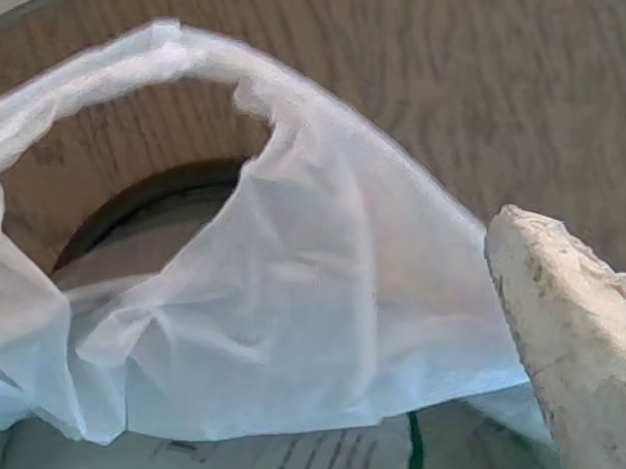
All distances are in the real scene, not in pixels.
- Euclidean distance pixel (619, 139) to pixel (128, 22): 29 centimeters
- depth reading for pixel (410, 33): 44 centimeters
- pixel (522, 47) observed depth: 45 centimeters
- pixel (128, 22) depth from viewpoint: 42 centimeters
